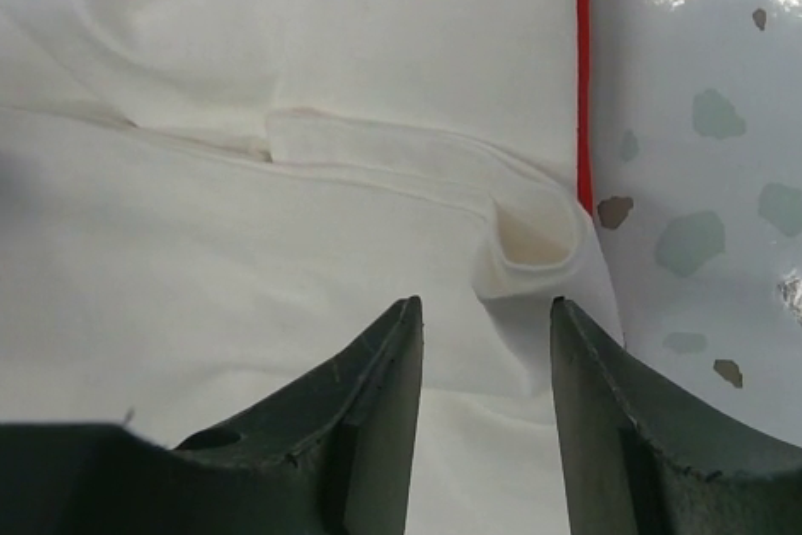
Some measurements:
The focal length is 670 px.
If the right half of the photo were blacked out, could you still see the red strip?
no

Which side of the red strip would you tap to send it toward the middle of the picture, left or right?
right

